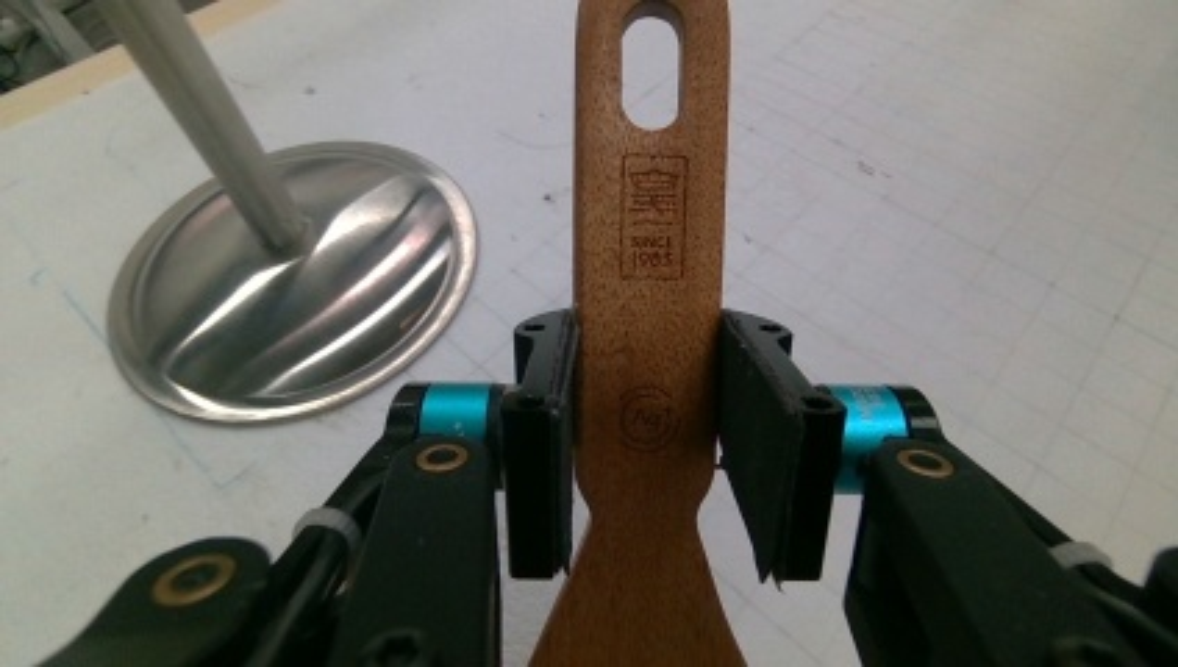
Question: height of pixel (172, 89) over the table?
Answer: Its height is 8.8 centimeters.

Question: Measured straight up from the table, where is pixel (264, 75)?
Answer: It's 0.0 centimeters up.

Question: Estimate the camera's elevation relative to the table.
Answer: The camera is at 19.4 centimeters.

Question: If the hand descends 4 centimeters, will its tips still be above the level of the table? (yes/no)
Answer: yes

